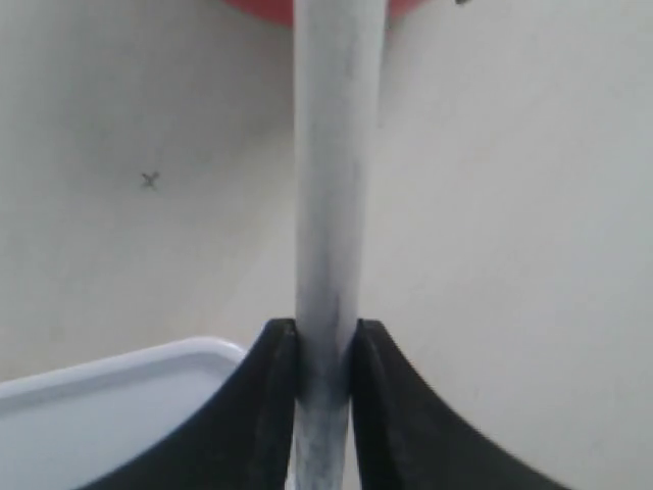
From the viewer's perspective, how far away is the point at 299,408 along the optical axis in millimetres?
113

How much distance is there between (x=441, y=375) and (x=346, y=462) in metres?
0.06

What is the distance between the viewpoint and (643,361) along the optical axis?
0.24 meters

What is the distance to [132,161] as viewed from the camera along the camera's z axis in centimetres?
21.7

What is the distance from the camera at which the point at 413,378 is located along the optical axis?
0.09 metres

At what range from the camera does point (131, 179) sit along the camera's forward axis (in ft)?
0.71

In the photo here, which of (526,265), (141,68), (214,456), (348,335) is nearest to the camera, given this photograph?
(214,456)

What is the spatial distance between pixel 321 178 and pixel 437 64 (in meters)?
0.15

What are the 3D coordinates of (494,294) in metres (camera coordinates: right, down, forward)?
(0.079, 0.034, 0.234)

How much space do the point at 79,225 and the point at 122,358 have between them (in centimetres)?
6.2

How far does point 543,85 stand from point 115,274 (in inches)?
8.08

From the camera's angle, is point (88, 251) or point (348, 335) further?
point (88, 251)

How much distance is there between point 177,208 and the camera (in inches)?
8.68

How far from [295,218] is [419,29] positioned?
3.84 inches

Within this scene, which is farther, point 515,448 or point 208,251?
point 515,448

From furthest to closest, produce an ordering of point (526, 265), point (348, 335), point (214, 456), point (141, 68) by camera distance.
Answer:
point (526, 265) > point (141, 68) > point (348, 335) > point (214, 456)

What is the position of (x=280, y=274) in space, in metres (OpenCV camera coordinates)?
(-0.020, 0.023, 0.227)

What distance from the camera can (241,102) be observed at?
0.22m

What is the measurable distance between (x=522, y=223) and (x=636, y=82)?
0.255 ft

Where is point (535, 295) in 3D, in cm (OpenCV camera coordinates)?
(9.8, 3.4, 23.6)

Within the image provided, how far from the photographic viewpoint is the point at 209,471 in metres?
0.06

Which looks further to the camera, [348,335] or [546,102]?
[546,102]

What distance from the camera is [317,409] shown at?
110 mm
